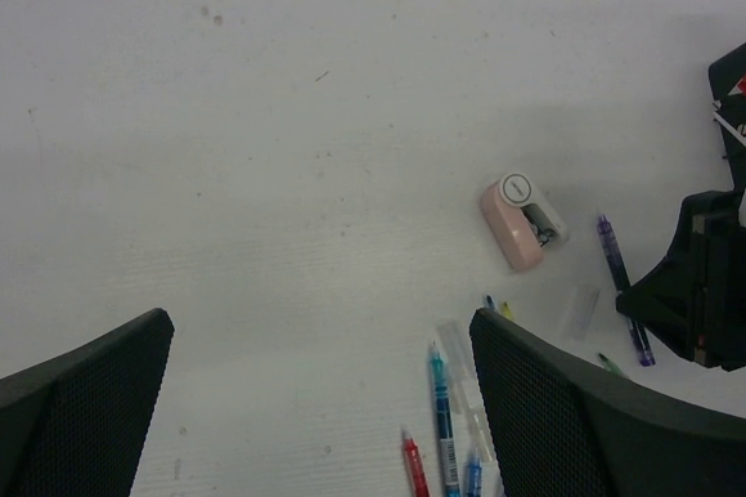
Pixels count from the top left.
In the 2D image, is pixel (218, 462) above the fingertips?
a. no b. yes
a
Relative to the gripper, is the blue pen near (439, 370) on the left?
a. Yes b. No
b
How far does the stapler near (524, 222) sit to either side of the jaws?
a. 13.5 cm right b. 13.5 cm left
a
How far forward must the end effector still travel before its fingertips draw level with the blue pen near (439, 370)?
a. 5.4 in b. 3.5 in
b
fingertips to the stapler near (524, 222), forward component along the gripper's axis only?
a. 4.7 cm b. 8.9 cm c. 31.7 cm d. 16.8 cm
d
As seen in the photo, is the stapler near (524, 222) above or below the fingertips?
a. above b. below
a
